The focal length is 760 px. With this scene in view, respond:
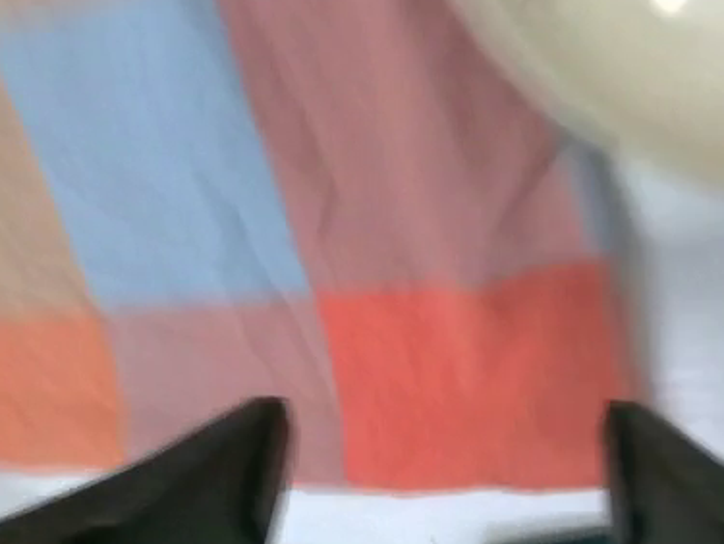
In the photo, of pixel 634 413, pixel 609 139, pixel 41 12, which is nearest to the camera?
pixel 634 413

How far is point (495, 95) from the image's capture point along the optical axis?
20.1cm

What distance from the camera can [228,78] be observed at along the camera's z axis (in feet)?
0.795

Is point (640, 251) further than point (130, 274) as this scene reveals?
No

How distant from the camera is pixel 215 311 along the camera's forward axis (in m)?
0.277

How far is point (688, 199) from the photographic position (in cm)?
18.9

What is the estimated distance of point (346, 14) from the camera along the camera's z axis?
216 mm

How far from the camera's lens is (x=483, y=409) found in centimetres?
23.0

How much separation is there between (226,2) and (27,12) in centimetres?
8.1

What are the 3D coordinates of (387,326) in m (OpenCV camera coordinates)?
(0.008, 0.018, 0.242)

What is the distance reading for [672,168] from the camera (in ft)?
0.619

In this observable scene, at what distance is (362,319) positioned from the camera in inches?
9.70

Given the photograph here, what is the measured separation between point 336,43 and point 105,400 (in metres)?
0.181

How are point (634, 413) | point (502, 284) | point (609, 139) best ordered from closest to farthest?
point (634, 413) → point (609, 139) → point (502, 284)

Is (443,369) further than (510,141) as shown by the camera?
Yes

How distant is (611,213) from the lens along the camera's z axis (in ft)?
0.649

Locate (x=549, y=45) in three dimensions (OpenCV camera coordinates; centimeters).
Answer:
(4.8, -5.8, 19.2)

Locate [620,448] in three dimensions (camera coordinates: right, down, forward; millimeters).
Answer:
(50, 34, 139)

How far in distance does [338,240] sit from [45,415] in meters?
0.177

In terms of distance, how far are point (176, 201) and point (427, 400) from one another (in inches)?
4.27

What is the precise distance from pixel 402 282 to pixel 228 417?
4.24 inches

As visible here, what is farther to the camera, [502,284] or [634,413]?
[502,284]

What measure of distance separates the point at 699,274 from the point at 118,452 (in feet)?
0.795
